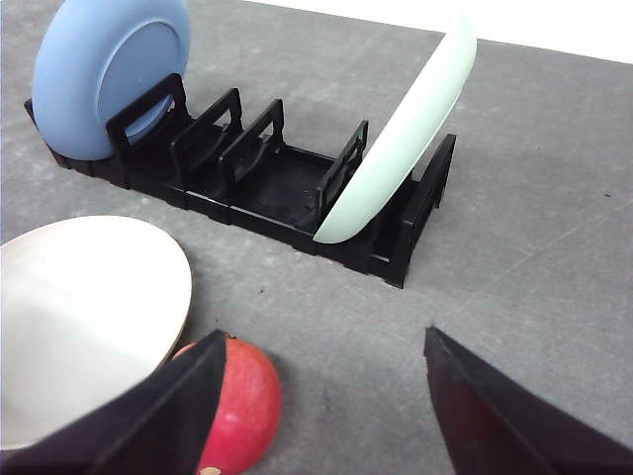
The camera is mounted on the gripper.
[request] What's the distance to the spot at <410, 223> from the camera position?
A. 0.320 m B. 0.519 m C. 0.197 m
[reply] A
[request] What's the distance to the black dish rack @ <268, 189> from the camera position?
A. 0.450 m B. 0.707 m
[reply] A
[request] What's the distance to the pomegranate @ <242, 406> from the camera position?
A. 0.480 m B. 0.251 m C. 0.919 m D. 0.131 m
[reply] B
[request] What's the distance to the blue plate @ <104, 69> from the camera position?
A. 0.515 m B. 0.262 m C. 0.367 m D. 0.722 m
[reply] C
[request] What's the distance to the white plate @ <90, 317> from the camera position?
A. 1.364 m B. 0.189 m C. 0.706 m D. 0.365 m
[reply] D
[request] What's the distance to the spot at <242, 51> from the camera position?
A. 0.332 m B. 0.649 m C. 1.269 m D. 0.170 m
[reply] B
